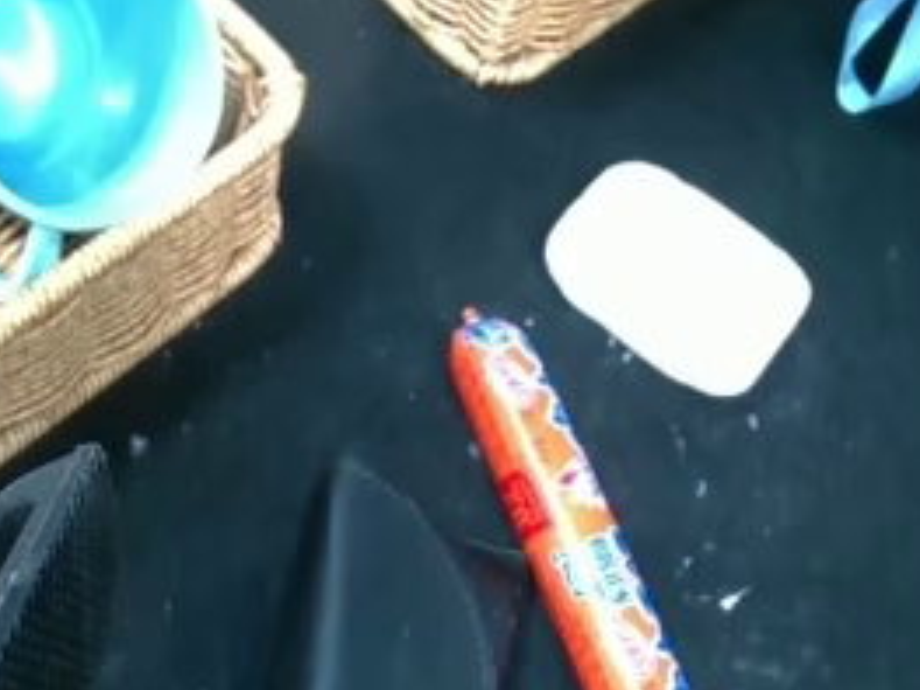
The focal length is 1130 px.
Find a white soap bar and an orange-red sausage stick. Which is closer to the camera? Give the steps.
White soap bar: pixel (669, 271), depth ≈ 39.6 cm
Orange-red sausage stick: pixel (540, 464), depth ≈ 34.1 cm
Depths: 34.1 < 39.6
Answer: orange-red sausage stick
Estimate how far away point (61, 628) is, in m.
0.10
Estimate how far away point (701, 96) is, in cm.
44.1
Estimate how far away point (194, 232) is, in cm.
32.5
